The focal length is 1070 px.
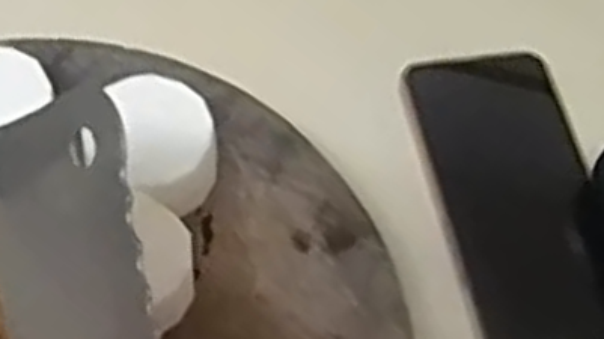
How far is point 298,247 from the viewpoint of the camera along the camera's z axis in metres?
0.46

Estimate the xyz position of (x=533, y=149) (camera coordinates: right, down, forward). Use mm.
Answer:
(160, -13, 741)

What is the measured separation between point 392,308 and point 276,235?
5.8cm

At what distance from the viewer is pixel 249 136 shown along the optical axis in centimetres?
48.5

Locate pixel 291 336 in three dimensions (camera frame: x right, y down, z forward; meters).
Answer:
(-0.004, 0.068, 0.435)

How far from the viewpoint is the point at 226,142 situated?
18.87 inches

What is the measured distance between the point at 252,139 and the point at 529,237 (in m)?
0.32

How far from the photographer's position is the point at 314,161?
48.7cm

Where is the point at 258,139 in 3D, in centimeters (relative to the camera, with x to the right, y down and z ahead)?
(-2.0, -1.4, 48.5)

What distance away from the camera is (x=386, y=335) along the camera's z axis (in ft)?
1.43

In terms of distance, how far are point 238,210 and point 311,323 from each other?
6.0 centimetres

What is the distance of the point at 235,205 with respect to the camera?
464 millimetres

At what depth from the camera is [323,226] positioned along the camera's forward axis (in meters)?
0.47

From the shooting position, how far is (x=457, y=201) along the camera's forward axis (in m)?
0.76

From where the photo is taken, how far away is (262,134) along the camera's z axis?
0.49m
